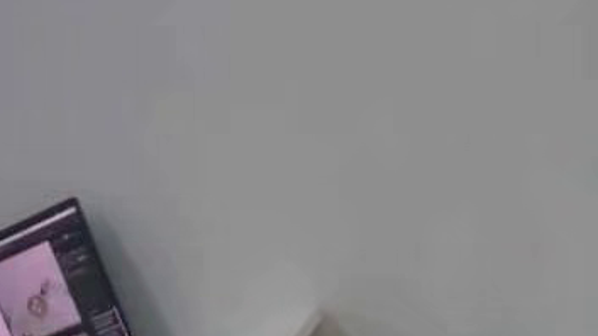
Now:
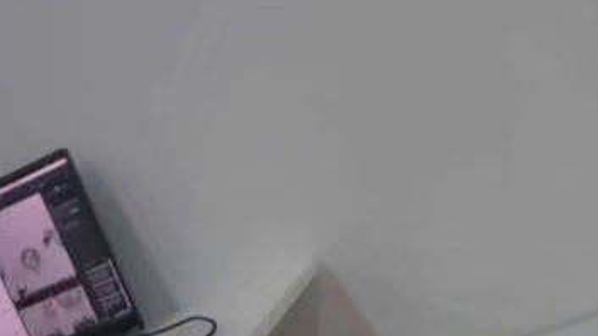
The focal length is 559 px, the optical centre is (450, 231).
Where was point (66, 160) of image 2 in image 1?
[76, 208]
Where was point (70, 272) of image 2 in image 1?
[75, 318]
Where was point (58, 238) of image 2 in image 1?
[64, 285]
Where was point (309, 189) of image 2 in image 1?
[313, 237]
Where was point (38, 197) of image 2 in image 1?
[46, 245]
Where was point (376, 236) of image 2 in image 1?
[380, 284]
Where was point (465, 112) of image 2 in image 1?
[467, 163]
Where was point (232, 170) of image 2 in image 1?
[238, 219]
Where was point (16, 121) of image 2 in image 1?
[28, 170]
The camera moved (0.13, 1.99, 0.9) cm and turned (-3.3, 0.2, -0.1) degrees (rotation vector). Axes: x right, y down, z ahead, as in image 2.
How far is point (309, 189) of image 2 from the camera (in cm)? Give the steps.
Same point in image 1: (313, 237)
Lens distortion: small
Corrected for the turn = (313, 237) rotated by (3.3, -0.2, 0.1) degrees = (311, 205)
Parallax in y = 205 − 189 = 16 px
Pixels from centre = 205 − 231 = -26 px
Depth = (focal length × move down − pixels from centre × move ahead) / parallax = (559 × 1.99 − (-26) × 0.9) / 16 = (1112.41 − (-23.4)) / 16 = 1135.81 / 16 = 71.0 cm
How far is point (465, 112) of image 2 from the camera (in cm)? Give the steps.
Same point in image 1: (467, 163)
Lens distortion: small
Corrected for the turn = (467, 163) rotated by (3.3, -0.2, 0.1) degrees = (465, 130)
Parallax in y = 130 − 112 = 18 px
Pixels from centre = 130 − 231 = -101 px
Depth = (focal length × move down − pixels from centre × move ahead) / parallax = (559 × 1.99 − (-101) × 0.9) / 18 = (1112.41 − (-90.9)) / 18 = 1203.31 / 18 = 66.9 cm
